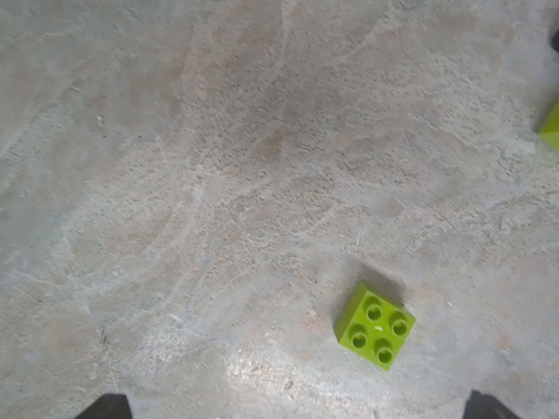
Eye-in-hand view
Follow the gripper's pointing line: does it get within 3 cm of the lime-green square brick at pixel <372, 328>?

No

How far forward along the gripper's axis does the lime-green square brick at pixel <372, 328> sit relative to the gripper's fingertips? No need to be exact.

~3 in

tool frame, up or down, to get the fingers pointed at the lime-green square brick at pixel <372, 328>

Down

